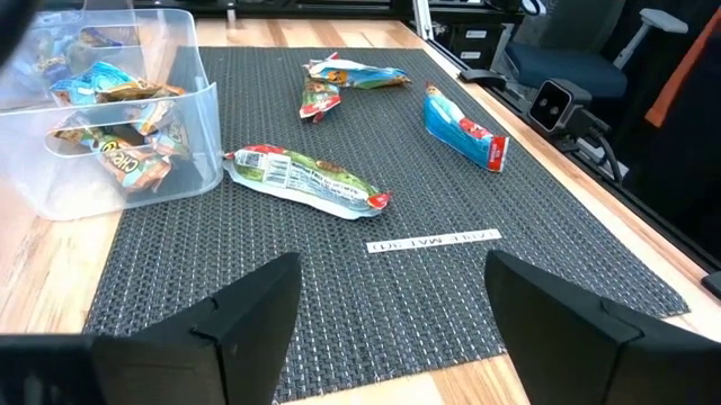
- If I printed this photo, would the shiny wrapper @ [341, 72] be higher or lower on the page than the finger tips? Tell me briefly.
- The shiny wrapper @ [341, 72] is higher in the photo.
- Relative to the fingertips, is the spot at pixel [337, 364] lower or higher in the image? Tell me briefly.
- The spot at pixel [337, 364] is lower in the image.
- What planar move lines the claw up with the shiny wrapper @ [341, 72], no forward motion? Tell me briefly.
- 3.6 cm left and 5.7 cm up to line up with the shiny wrapper @ [341, 72].
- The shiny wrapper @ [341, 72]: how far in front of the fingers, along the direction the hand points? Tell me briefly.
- Something like 35.1 cm.
